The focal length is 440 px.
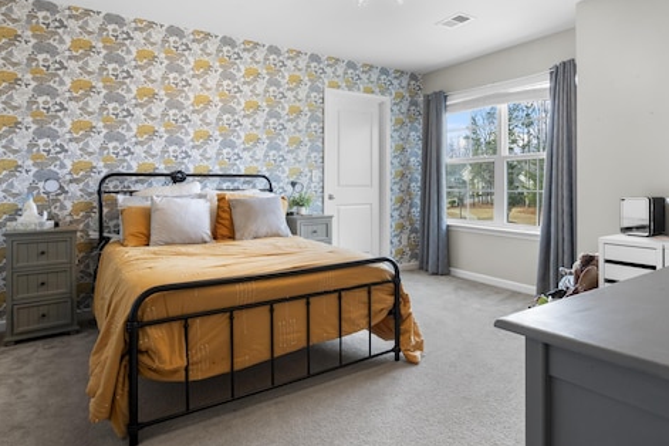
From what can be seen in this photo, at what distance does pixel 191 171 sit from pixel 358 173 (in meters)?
1.90

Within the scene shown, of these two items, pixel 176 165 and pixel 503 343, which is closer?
pixel 503 343

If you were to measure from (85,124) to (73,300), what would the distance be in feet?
4.63

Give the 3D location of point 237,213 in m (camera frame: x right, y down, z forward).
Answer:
(-0.78, -0.08, 3.75)

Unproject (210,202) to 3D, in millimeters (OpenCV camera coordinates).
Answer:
(-1015, -179, 3842)

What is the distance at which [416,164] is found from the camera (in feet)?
18.3

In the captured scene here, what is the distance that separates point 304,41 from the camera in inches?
173

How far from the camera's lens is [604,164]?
319cm

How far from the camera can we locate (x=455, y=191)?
17.4 ft

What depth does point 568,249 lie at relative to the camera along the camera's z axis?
3.69 m

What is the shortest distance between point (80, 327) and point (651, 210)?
425 cm

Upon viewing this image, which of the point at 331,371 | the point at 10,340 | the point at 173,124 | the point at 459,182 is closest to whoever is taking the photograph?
the point at 331,371

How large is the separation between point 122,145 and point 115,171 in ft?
0.74

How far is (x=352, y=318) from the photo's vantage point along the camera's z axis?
2614 millimetres

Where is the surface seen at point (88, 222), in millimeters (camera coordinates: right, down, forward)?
(-2003, -16, 3908)

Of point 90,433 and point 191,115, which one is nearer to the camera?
point 90,433

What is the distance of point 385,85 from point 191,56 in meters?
2.23

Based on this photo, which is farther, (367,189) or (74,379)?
(367,189)

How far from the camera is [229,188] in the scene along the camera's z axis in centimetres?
442

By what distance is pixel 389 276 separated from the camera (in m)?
2.74

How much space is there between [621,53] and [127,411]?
373cm

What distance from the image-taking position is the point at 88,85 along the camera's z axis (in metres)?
3.82

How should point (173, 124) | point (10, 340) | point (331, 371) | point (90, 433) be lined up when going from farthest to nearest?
point (173, 124)
point (10, 340)
point (331, 371)
point (90, 433)
